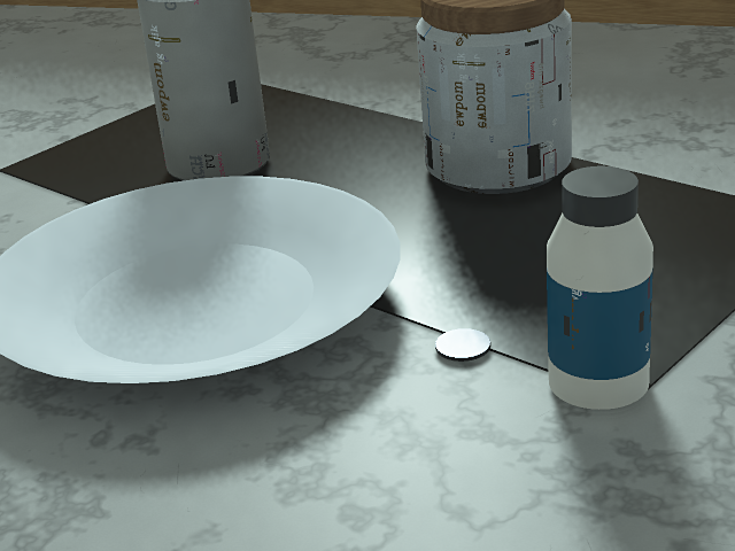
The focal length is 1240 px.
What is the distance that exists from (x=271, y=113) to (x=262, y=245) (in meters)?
0.212

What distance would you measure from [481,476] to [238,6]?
350 mm

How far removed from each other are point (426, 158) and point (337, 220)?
9.8cm

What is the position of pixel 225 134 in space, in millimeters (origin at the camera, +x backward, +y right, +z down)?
(-748, -85, -85)

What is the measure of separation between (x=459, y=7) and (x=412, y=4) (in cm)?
51.7

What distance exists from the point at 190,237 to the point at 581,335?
262 millimetres

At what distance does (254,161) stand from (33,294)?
0.186m

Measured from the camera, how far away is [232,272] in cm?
65.5

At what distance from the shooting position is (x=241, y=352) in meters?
0.581

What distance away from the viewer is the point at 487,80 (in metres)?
0.683

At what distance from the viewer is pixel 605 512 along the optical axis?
47.1 centimetres

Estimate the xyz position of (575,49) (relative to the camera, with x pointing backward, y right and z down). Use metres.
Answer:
(-0.933, 0.156, -0.169)

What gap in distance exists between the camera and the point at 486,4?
0.674m

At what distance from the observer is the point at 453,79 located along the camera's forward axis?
0.691 m

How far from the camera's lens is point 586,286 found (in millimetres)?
500

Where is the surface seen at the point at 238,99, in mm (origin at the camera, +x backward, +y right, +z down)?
(-743, -77, -106)

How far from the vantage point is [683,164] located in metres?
0.738

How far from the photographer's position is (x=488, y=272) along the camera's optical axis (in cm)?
64.0
